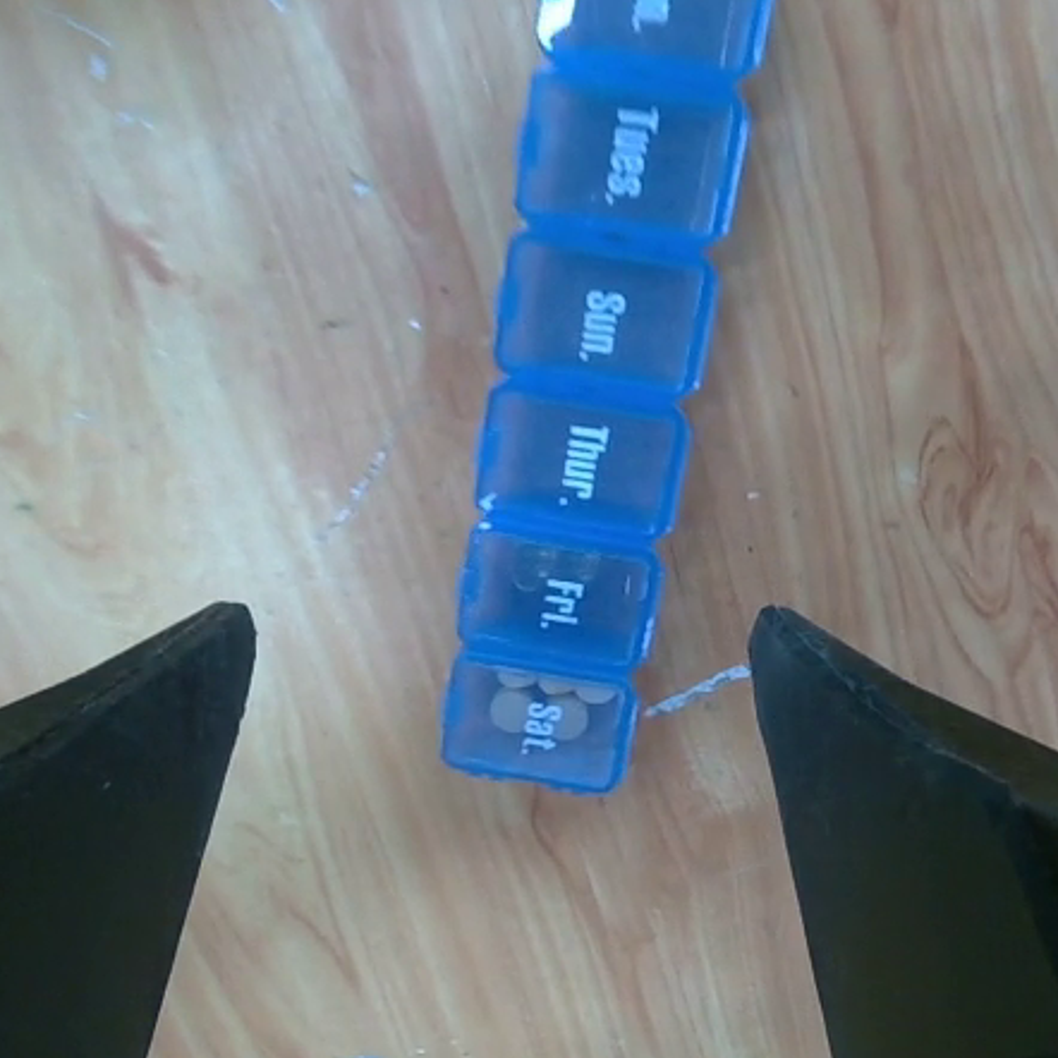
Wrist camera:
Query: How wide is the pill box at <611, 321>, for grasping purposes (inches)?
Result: 1.0
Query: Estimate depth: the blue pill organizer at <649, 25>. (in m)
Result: 0.159
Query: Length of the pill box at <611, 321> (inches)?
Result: 1.5
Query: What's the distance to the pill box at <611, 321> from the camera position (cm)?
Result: 17.3
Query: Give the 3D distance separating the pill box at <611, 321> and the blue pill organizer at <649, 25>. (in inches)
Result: 2.0
